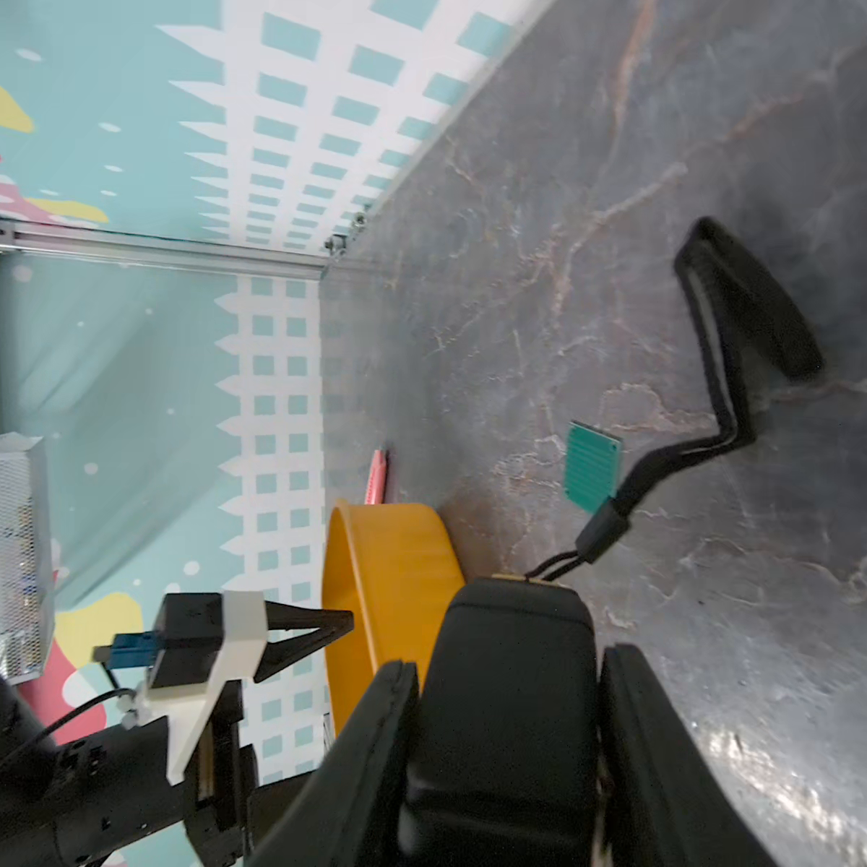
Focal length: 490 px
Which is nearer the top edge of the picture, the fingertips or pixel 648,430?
pixel 648,430
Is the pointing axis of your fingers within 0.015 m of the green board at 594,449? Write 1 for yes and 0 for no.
0
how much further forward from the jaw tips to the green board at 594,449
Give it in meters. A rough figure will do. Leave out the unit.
0.10
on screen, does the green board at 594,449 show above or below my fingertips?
above
